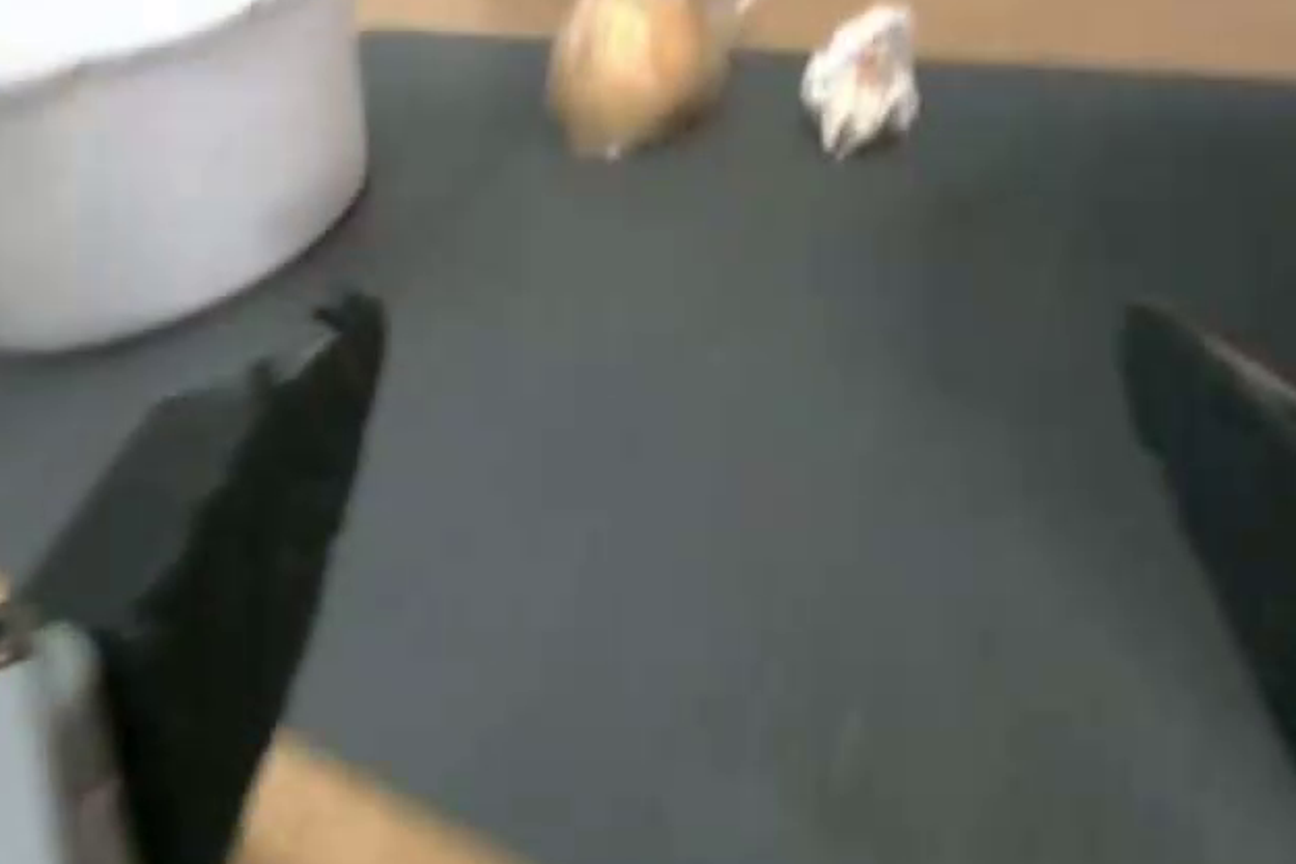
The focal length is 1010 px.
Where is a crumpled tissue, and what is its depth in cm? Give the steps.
Pixel: (863, 77)
Edges: (802, 103), (916, 58)
Size in the image = √((916 - 802)² + (103 - 58)²) = 123 px
Real size ≈ 5.3 cm
Distance from the camera = focal length · real size / size in the image = 1010 · 5.3 / 123 = 43.5 cm
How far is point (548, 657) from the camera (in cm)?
27.2
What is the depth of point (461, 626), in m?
0.28
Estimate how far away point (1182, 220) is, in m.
0.38
